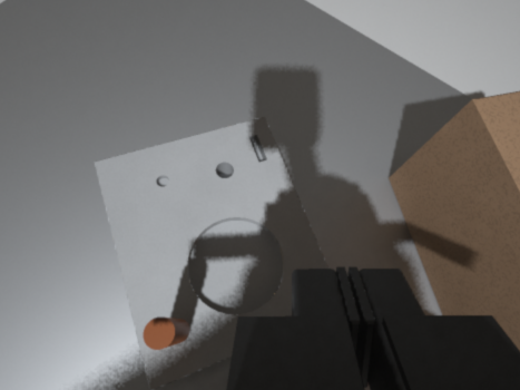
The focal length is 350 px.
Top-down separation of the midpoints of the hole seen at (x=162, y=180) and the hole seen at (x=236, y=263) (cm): 5.3
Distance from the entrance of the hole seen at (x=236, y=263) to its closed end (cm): 0.5
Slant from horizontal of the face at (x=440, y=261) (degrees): 90
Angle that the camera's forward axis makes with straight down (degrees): 21
